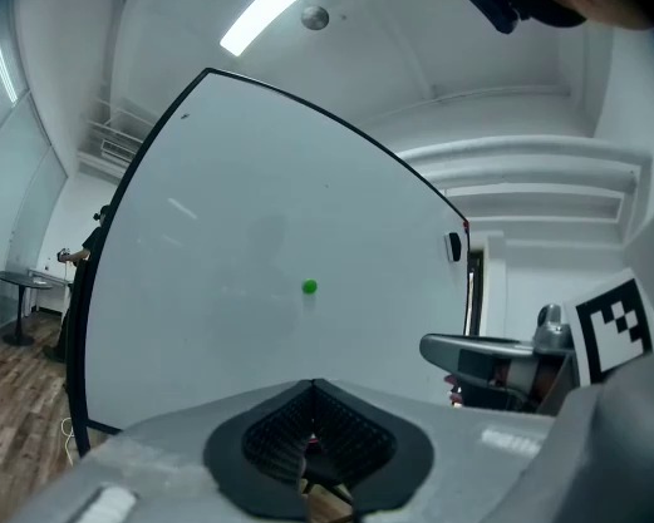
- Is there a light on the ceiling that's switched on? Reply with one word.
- Yes
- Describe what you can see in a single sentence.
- A whiteboard with a round green magnet on it stands in front of my black gripper fingers, in a white room with a wooden floor and a person partly hidden behind the board.
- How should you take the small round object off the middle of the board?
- Grip its sides and pull straight off.
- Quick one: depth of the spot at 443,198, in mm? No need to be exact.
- Approximately 774 mm
